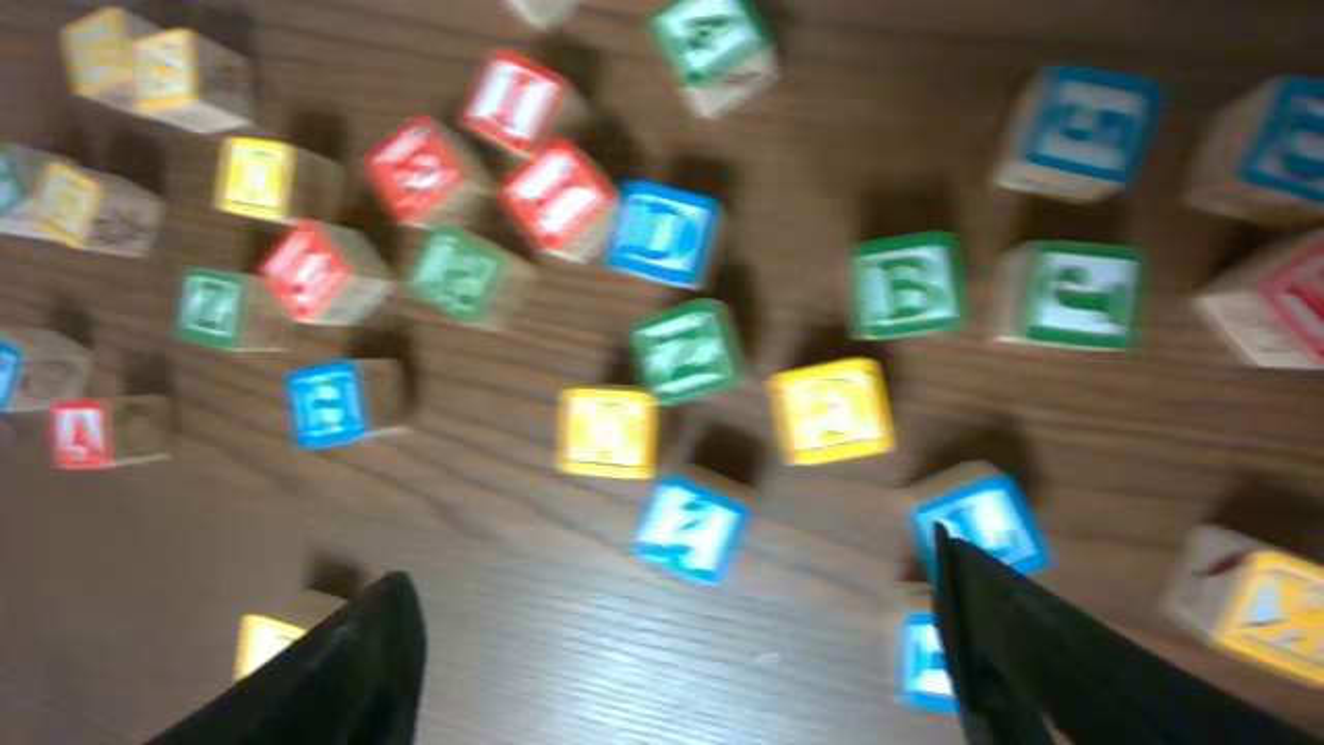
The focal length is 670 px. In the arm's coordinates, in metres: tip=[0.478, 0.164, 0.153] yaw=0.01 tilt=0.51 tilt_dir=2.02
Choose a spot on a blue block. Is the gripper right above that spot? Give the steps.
Blue block: pixel (669, 218)
Going straight down, the gripper lands at: (756, 479)
Gap right in the picture ≈ -0.026 m
Gap up in the picture ≈ 0.089 m
Picture right, in the arm's axes = (cos(yaw), sin(yaw)) = (cos(0.01), sin(0.01)) = (1.000, 0.010)
Picture up, in the arm's axes = (-sin(yaw), cos(yaw)) = (-0.010, 1.000)
Move = gap right · picture right + gap up · picture up = -0.026 · (1.000, 0.010) + 0.089 · (-0.010, 1.000) = (-0.027, 0.089) m
New position = tip + move = (0.478, 0.164) + (-0.027, 0.089) = (0.451, 0.253) m
Length of the move = √((-0.027)² + 0.089²) = 0.093 m
Lined up (within 0.02 m)? 0.093 ≥ 0.02, so no
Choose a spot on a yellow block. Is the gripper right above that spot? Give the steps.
Yellow block: pixel (609, 414)
Going straight down, the gripper lands at: (756, 479)
Gap right in the picture ≈ -0.047 m
Gap up in the picture ≈ 0.024 m
Picture right, in the arm's axes = (cos(yaw), sin(yaw)) = (cos(0.01), sin(0.01)) = (1.000, 0.010)
Picture up, in the arm's axes = (-sin(yaw), cos(yaw)) = (-0.010, 1.000)
Move = gap right · picture right + gap up · picture up = -0.047 · (1.000, 0.010) + 0.024 · (-0.010, 1.000) = (-0.047, 0.024) m
New position = tip + move = (0.478, 0.164) + (-0.047, 0.024) = (0.431, 0.188) m
Length of the move = √((-0.047)² + 0.024²) = 0.053 m
Lined up (within 0.02 m)? 0.053 ≥ 0.02, so no
